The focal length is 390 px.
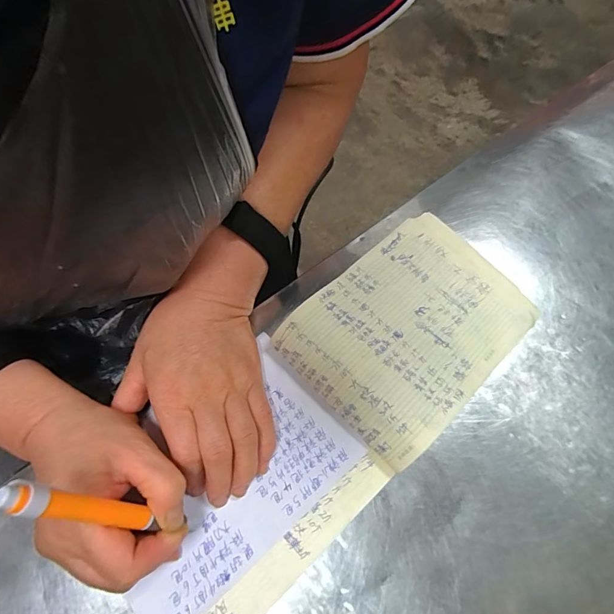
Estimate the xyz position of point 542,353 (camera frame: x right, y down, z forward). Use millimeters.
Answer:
(185, 37, 299)

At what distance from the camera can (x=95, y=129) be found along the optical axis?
166 millimetres

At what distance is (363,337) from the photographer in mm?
277

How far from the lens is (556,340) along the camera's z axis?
11.97 inches

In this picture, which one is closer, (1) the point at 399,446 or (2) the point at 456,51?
(1) the point at 399,446

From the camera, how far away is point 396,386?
261 mm

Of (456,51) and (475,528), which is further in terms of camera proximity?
(456,51)

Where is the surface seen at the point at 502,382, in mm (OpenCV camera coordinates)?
(151, 60, 294)

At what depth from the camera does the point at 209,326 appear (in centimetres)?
27.2

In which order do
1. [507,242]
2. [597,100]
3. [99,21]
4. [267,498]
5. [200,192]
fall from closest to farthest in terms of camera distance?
1. [99,21]
2. [200,192]
3. [267,498]
4. [507,242]
5. [597,100]

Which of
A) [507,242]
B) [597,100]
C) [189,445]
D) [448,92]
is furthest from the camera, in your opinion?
[448,92]

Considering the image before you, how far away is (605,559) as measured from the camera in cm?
24.4

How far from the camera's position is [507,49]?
142.6cm

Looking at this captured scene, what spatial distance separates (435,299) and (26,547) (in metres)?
0.332

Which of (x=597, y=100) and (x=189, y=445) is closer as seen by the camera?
(x=189, y=445)

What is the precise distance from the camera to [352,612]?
0.235 meters

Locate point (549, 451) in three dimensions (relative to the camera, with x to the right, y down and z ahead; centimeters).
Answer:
(17.7, 10.7, 27.5)

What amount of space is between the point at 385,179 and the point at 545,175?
2.975ft

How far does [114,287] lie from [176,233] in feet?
0.196

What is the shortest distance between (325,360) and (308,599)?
154mm

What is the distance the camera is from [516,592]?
23.9 cm

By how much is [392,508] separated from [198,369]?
0.163 metres

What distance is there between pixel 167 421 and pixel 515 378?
0.835ft
